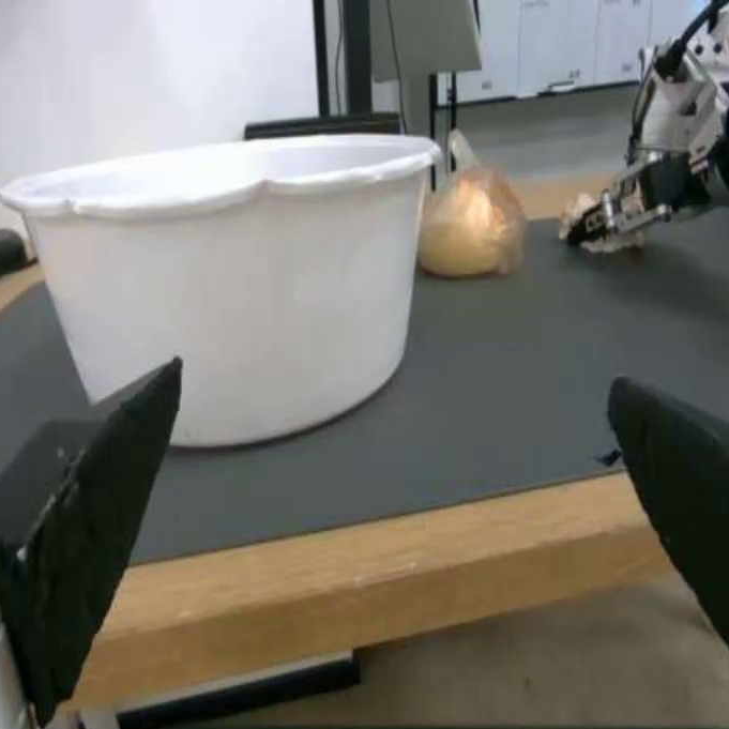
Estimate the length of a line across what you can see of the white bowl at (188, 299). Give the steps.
True size ≈ 16.4 cm
Edges: (60, 319), (414, 265)
Size in pixels = sqrt((414 - 60)^2 + (319 - 265)^2) = 358 px
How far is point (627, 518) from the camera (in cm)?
18.9
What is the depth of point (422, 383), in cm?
27.9
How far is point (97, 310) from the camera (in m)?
0.212
